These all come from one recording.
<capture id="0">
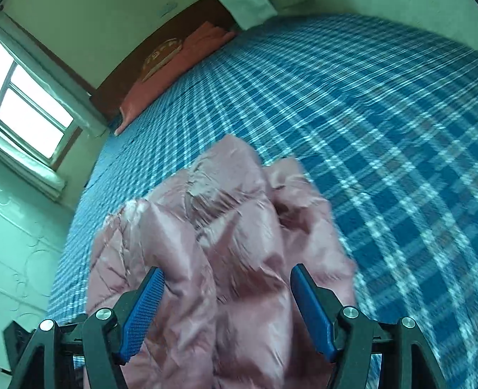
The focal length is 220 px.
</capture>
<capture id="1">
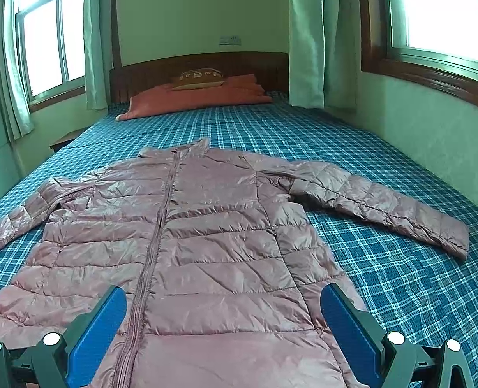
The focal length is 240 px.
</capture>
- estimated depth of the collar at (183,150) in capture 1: 0.634 m
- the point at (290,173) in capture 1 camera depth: 0.475 m
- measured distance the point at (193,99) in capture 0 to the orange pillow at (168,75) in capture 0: 0.691 m
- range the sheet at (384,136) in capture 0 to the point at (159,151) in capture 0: 0.490 m
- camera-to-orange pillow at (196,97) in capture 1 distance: 1.372 m
